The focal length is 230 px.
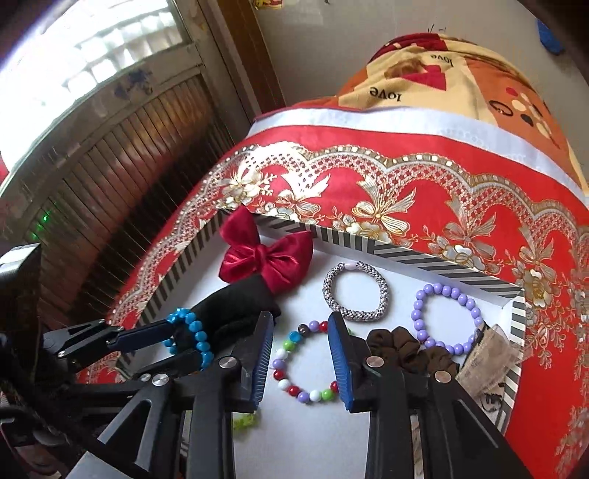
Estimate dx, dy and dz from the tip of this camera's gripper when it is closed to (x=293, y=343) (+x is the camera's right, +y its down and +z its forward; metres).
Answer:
(-0.003, 0.030, 0.048)

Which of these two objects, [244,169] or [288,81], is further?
[288,81]

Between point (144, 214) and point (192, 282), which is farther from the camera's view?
point (144, 214)

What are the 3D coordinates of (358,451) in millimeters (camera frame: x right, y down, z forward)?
(45, 140, 119)

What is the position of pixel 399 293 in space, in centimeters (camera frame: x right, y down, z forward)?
(9.0, 2.8, 18.2)

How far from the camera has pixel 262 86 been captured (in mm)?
526

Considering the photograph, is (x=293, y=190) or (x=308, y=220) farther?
(x=293, y=190)

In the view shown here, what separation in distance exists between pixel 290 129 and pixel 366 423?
38.4 cm

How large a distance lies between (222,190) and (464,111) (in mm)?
402

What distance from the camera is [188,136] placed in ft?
1.44

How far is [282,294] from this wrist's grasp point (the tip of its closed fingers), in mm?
83

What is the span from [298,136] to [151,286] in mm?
308

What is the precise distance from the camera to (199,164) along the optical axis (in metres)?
0.50

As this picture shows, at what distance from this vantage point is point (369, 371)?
0.239 ft

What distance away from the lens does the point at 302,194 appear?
0.29 meters

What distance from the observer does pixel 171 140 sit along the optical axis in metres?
0.40

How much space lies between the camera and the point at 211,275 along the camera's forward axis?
24.5cm

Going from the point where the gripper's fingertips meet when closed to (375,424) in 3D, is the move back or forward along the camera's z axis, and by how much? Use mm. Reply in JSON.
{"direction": "back", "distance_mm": 79}

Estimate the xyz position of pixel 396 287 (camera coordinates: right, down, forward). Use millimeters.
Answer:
(88, 23, 186)

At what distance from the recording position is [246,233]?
0.22 m

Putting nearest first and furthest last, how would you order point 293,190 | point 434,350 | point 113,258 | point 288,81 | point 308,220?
point 434,350
point 308,220
point 293,190
point 113,258
point 288,81

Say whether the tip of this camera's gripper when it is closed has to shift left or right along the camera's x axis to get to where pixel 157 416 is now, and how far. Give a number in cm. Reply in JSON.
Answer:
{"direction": "left", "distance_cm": 4.3}

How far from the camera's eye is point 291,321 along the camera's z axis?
195 mm

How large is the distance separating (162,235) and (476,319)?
0.43 meters

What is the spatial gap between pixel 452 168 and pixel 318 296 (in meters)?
0.22

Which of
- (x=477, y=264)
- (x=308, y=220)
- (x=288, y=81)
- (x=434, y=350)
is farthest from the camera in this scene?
(x=288, y=81)

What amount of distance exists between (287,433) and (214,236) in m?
0.22
